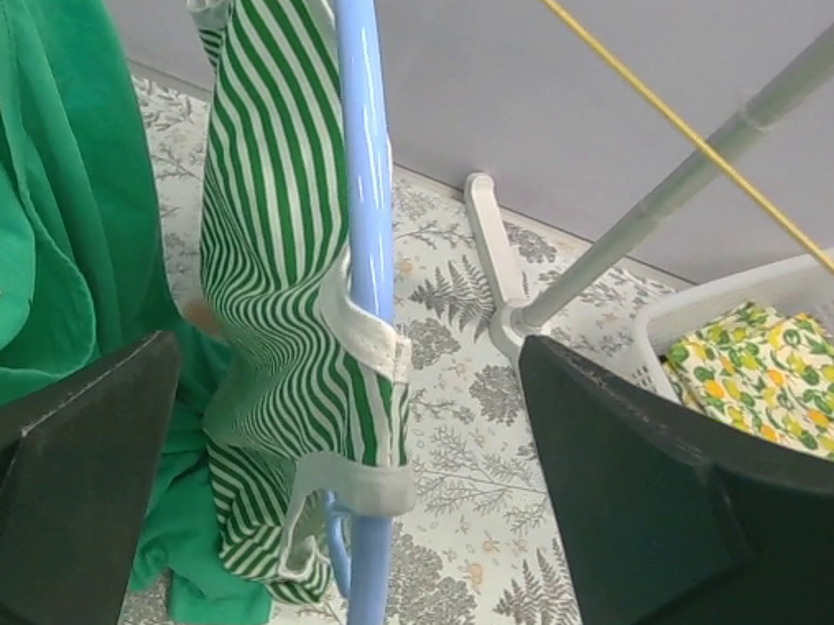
you're the gripper. is the plain green garment seen at x=58, y=231 less than 10 cm from your fingertips? No
